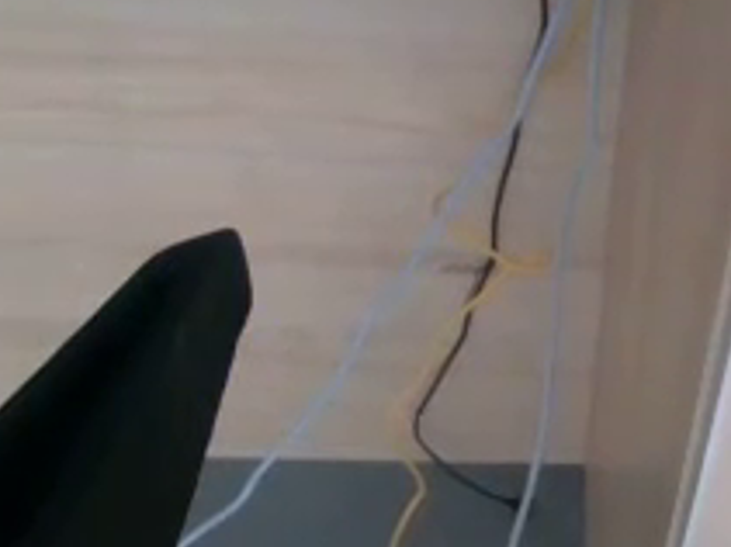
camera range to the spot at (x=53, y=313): 1187 mm
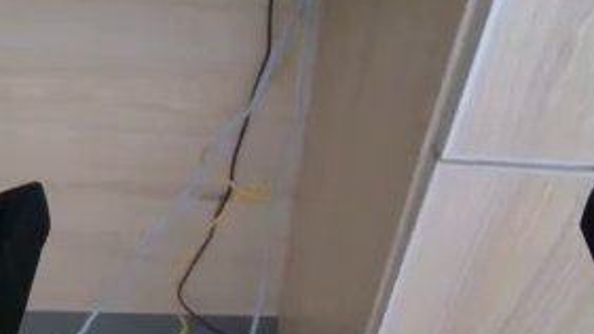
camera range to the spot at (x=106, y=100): 966 mm
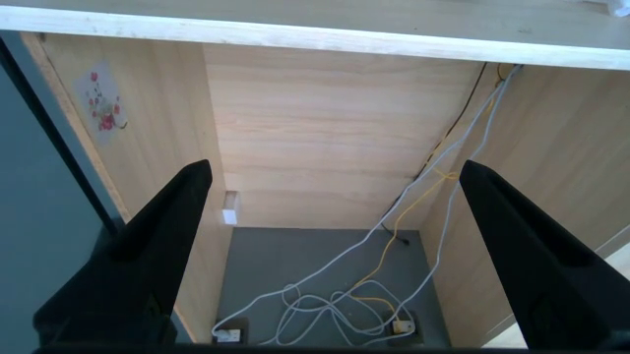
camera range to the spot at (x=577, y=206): 635 mm
